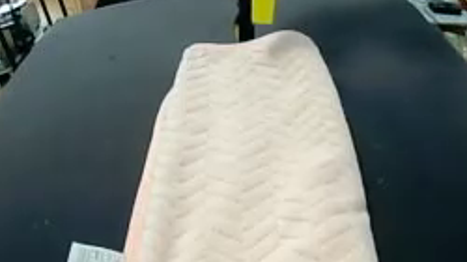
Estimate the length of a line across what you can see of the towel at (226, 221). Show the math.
True span ≈ 16.4 cm
Edge pixels: (127, 237), (363, 200)
Span in pixels = √((363 − 127)² + (237 − 200)²) = 239 px
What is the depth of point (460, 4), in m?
1.847
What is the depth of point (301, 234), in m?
0.239
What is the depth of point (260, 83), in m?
0.359
